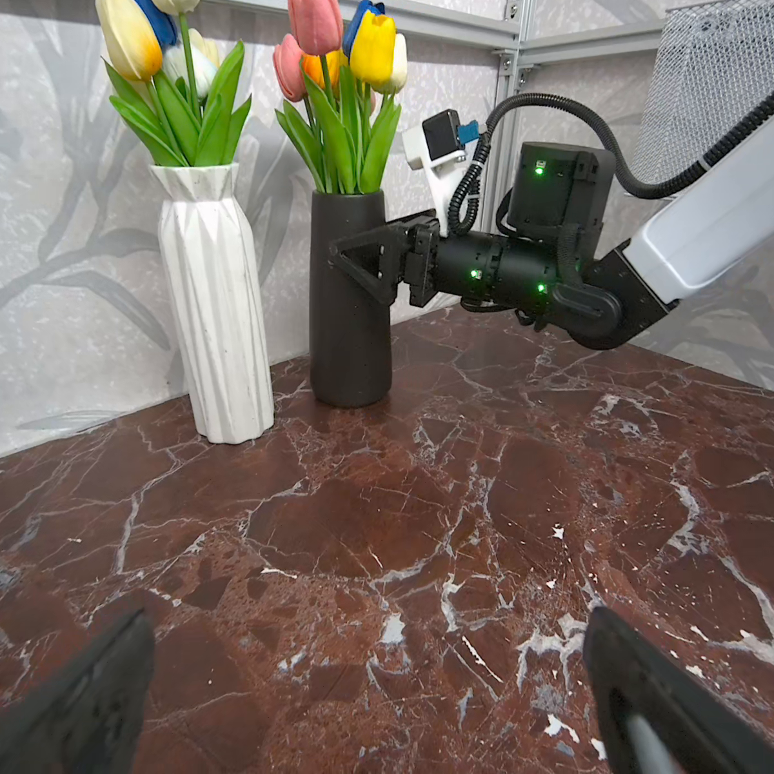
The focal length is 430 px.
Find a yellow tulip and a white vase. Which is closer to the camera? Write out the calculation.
Yellow tulip: pixel (128, 30), depth ≈ 28.0 cm
White vase: pixel (205, 229), depth ≈ 35.4 cm
Comparison: 28.0 < 35.4
Closer to the camera: yellow tulip
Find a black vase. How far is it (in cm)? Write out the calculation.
Position in the image: (351, 340)
Endpoints: (347, 195), (351, 407)
Size in the image = √((351 − 347)² + (407 − 195)²) = 212 px
Real size ≈ 20.9 cm
Depth = focal length × real size ÷ size in the image = 430 × 20.9 ÷ 212 = 42.4 cm
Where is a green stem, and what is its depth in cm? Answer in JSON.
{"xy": [184, 36], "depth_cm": 31.0}
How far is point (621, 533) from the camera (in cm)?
35.0
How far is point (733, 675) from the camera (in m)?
0.260
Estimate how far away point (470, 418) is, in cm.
48.8
